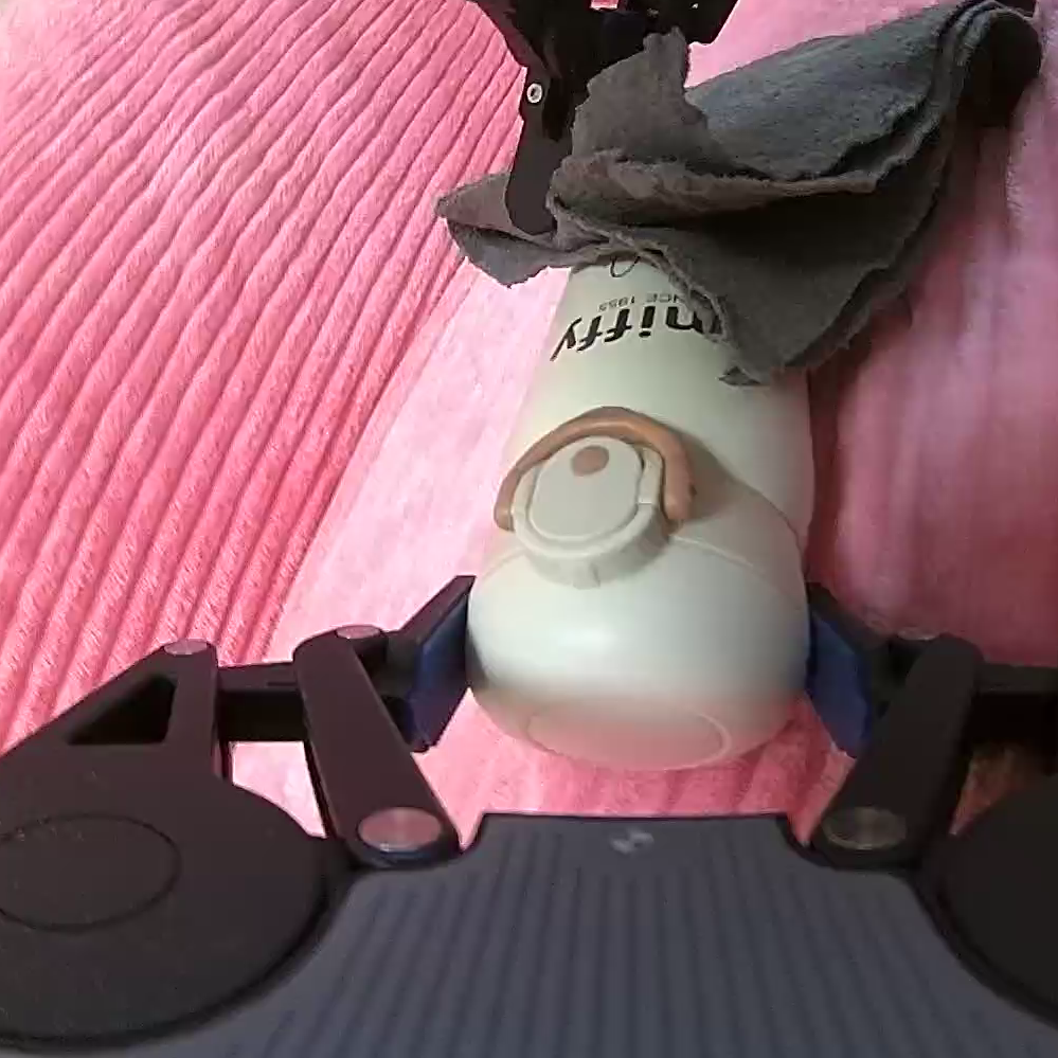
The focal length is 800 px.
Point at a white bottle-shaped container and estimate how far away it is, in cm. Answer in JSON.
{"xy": [637, 604], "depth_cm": 11.9}
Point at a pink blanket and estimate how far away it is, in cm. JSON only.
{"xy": [148, 356], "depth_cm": 39.1}
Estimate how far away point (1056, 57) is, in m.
0.21
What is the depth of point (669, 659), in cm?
11.6
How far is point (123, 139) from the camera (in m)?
0.39
